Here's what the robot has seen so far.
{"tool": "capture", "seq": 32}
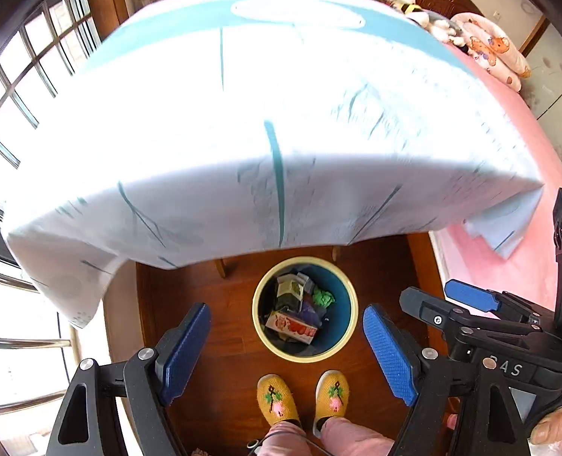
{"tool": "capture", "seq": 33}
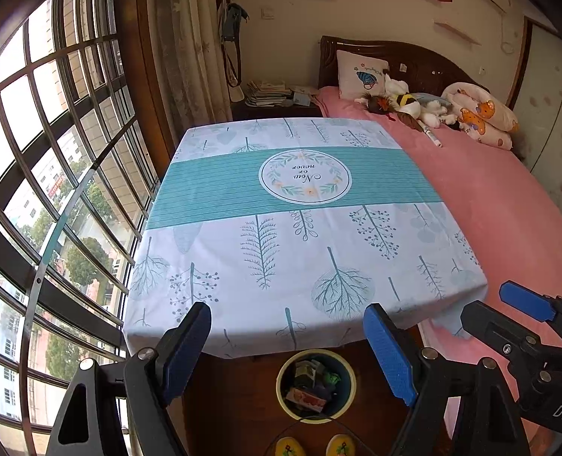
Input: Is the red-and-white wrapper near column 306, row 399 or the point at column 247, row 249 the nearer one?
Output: The point at column 247, row 249
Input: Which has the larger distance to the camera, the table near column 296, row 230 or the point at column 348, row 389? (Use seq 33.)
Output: The point at column 348, row 389
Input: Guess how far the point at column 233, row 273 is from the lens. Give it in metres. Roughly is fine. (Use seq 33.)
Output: Approx. 0.35 m
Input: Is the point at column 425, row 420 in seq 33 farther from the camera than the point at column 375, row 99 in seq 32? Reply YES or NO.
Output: NO
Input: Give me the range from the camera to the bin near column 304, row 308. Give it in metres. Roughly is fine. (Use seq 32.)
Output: Approx. 0.60 m
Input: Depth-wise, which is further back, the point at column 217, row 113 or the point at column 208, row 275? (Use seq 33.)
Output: The point at column 217, row 113
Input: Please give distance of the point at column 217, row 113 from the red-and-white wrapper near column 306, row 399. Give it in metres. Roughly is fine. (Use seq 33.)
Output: Approx. 1.36 m
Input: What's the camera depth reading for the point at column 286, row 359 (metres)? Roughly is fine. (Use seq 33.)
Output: Approx. 0.82 m
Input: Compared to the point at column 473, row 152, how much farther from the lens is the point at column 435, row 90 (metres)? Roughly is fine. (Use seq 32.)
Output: Approx. 0.03 m
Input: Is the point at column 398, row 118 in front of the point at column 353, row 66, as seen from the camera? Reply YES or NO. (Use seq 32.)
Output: YES
